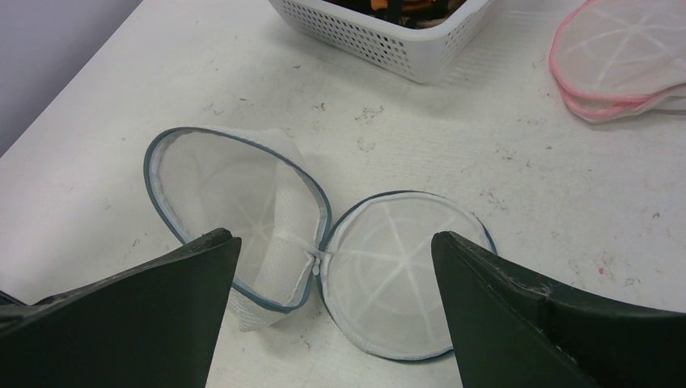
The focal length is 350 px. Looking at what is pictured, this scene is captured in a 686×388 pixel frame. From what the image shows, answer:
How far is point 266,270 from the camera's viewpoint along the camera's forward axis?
1.004 ft

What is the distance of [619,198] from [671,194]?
0.133ft

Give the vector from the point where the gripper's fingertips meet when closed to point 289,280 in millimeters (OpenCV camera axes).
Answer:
(-41, 56, 153)

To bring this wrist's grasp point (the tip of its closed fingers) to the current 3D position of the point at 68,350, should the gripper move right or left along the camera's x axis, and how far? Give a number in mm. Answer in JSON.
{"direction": "left", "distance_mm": 43}

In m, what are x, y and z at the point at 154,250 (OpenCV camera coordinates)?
(-0.217, 0.067, 0.408)

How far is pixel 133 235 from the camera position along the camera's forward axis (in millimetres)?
428

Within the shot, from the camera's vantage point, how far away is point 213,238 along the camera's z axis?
130 mm

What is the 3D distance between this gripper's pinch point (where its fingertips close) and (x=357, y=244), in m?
0.192

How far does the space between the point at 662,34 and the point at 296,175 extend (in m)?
0.380

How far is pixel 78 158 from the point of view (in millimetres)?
528

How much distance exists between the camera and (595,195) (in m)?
0.326

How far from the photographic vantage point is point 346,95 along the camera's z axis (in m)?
0.463

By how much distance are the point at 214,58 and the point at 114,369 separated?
58.6 centimetres

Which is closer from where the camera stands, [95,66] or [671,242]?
[671,242]

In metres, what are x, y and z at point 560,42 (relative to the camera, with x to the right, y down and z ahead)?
(0.255, -0.176, 0.403)

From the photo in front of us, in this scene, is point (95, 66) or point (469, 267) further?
point (95, 66)

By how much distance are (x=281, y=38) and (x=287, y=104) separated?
0.491ft

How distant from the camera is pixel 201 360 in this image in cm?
11.4

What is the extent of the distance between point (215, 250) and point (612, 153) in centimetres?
38.5

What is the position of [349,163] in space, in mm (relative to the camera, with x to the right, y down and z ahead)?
(11, -35, 407)

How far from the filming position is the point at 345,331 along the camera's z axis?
310 millimetres

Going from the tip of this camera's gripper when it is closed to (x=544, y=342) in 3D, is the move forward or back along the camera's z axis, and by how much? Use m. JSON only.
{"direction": "back", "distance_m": 0.081}

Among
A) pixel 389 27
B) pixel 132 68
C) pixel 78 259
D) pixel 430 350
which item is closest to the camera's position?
pixel 430 350

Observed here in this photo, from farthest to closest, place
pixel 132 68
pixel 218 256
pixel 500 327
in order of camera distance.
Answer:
pixel 132 68
pixel 218 256
pixel 500 327

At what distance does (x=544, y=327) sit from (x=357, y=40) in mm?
433

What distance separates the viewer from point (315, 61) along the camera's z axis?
510 millimetres

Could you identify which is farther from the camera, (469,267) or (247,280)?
(247,280)
